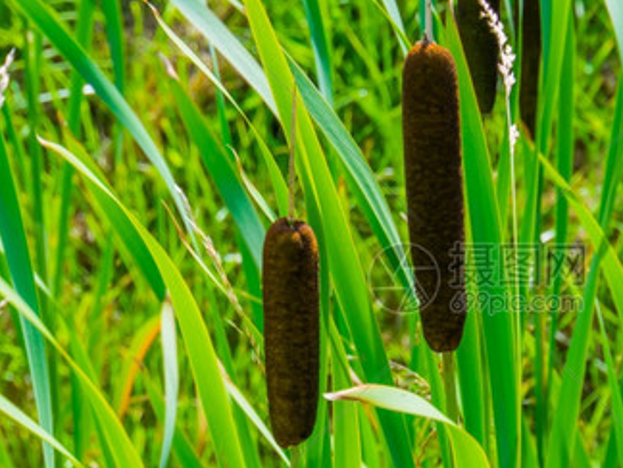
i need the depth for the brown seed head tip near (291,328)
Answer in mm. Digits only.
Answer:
1074
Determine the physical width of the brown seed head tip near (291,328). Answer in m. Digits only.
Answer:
0.030
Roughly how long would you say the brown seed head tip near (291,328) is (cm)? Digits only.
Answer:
12.5
